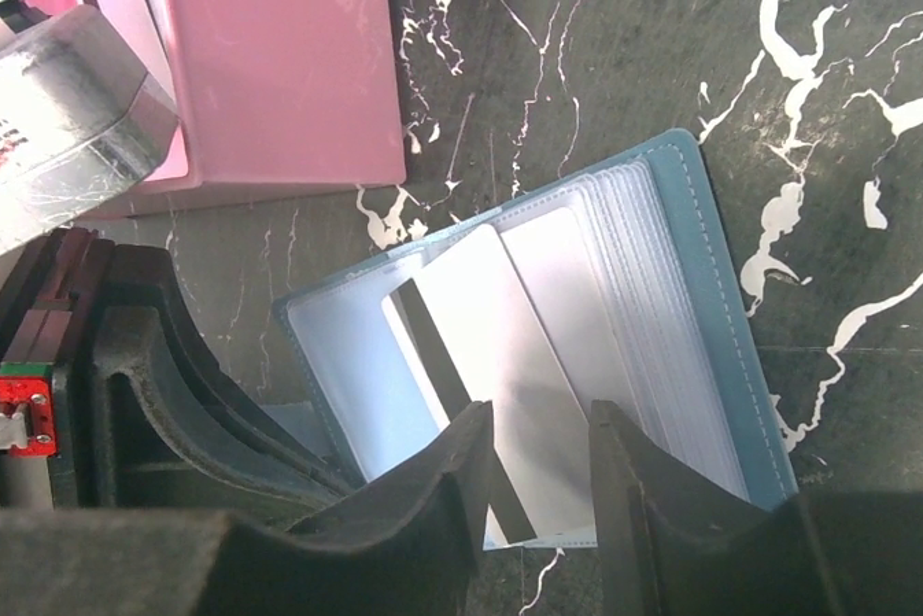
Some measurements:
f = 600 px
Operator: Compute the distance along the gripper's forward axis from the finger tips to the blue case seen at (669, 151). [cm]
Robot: Roughly 4.7 cm
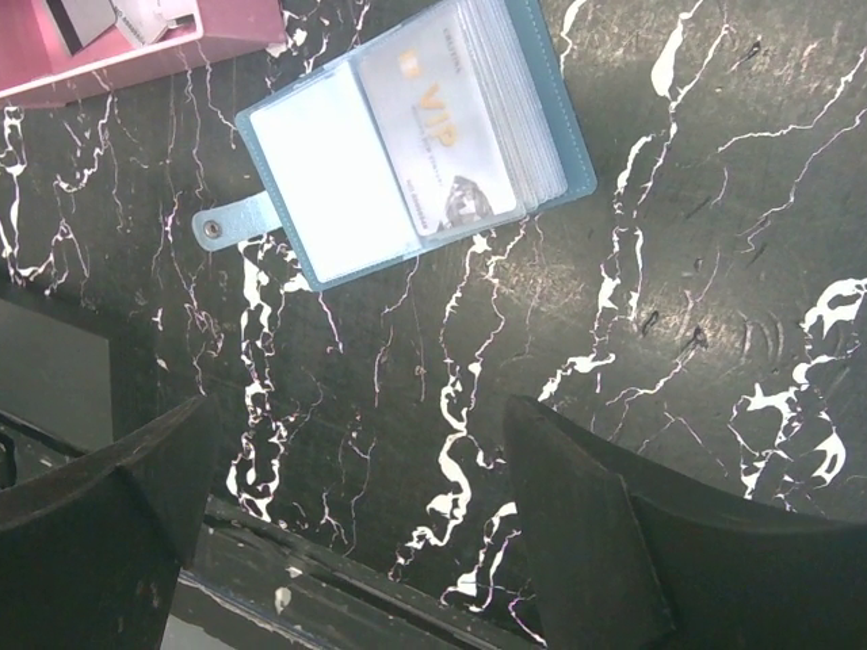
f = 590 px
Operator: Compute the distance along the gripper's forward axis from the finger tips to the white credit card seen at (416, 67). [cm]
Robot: Roughly 17.2 cm
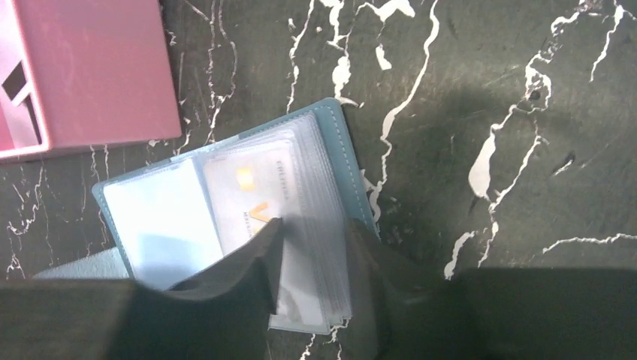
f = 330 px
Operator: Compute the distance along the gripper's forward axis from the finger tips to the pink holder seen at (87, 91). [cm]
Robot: Roughly 3.7 cm
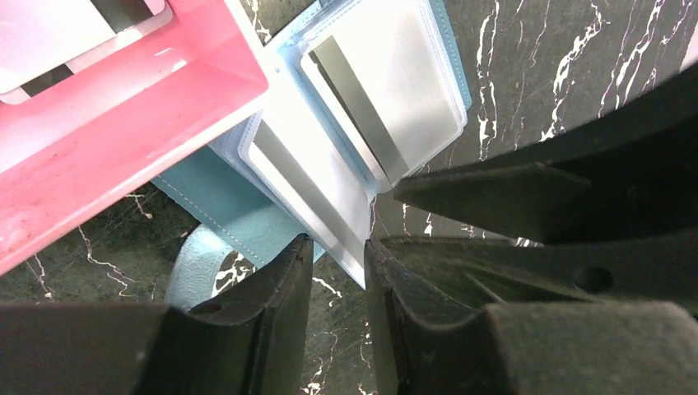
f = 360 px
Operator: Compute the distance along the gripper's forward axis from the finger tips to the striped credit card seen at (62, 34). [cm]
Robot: Roughly 1.6 cm
